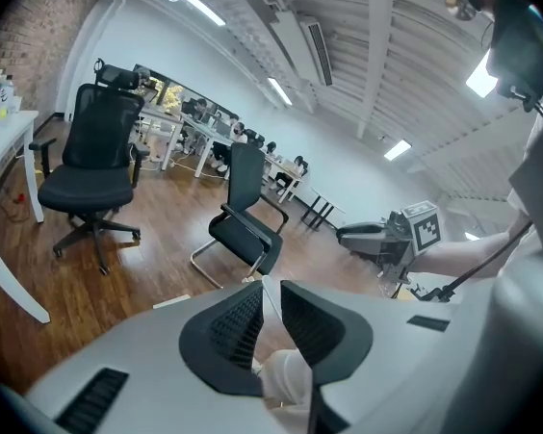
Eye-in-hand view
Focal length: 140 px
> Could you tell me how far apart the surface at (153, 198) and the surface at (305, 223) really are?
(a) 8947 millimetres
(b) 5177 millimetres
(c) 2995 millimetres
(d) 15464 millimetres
c
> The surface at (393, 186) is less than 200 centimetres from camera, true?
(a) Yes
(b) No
b
